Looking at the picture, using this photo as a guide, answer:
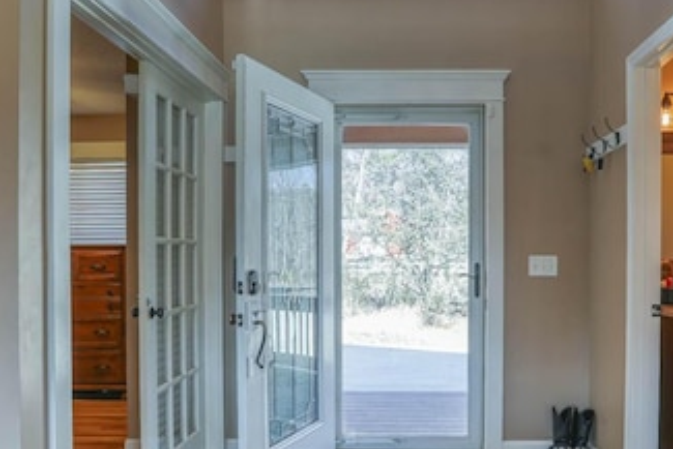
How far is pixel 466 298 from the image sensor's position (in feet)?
12.4

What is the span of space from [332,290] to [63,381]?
174cm

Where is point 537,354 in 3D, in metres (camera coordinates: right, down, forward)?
(1.18, 0.77, 3.59)

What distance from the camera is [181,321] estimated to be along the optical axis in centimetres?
335

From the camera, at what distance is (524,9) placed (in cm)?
370

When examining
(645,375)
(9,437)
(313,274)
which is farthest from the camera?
(313,274)

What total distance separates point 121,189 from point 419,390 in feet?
11.0

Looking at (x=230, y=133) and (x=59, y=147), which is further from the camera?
(x=230, y=133)

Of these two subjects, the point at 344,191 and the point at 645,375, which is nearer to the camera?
the point at 645,375

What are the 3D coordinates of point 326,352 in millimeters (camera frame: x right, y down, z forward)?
(-48, 720, 3521)

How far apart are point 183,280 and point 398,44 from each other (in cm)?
182

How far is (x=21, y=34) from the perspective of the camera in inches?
75.2

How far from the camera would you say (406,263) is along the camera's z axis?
3.88m

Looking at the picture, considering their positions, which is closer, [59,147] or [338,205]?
[59,147]

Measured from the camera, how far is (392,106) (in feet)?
12.5

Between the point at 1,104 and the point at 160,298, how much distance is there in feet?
4.61

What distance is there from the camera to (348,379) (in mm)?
3909

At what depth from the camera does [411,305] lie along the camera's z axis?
3.88 meters

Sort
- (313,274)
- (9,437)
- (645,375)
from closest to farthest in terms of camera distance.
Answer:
1. (9,437)
2. (645,375)
3. (313,274)

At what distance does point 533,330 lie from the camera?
11.8 ft

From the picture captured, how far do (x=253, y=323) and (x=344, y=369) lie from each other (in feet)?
3.70

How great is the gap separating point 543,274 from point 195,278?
6.48 ft

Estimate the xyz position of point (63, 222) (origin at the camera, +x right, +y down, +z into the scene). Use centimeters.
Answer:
(-84, 0, 207)
